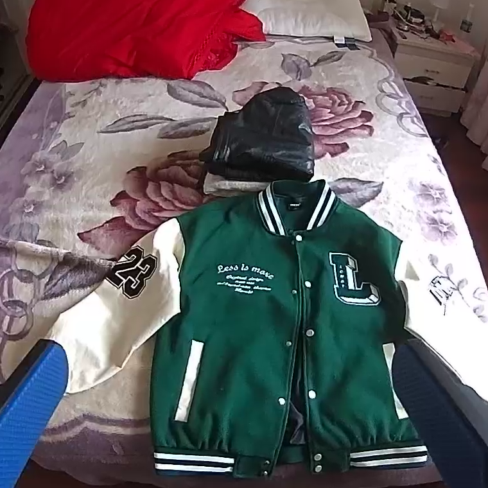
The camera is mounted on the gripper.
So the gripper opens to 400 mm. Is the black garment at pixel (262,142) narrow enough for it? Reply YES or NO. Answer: YES.
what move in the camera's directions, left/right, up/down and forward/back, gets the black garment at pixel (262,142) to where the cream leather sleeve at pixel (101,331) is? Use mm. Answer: 325 to the left / 393 down / 143 back
